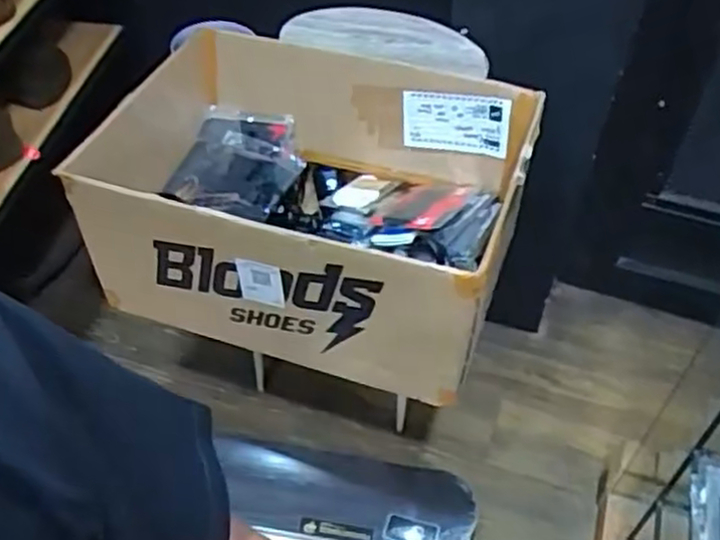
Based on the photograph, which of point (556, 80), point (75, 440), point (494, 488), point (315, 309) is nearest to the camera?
point (75, 440)

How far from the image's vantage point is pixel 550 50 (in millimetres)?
1313

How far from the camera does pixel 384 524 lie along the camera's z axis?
1528mm

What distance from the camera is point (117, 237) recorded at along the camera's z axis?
1.26 metres

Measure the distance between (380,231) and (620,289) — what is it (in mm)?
811

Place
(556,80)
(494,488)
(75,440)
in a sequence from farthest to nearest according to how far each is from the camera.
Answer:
(494,488), (556,80), (75,440)

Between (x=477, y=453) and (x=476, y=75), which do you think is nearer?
(x=476, y=75)

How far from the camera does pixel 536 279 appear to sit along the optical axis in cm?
191.1

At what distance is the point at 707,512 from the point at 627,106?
781mm

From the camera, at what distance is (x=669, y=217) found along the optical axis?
1668 mm

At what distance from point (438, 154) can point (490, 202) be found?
0.497 feet

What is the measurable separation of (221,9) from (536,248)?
0.93m

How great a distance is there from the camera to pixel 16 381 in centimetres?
28.3

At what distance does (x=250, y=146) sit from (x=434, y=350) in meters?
0.64

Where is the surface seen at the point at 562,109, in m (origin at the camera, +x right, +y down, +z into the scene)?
(0.397, -0.315, 1.460)

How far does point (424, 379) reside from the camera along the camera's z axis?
1.21 metres

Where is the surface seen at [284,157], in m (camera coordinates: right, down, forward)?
(-0.156, -0.230, 1.515)

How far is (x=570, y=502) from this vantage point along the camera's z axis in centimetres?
151.9

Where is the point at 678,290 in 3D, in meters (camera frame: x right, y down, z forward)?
(0.771, 0.049, 1.796)

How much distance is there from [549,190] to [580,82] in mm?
347

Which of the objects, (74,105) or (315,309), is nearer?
(315,309)

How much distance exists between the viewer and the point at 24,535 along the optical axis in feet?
0.89
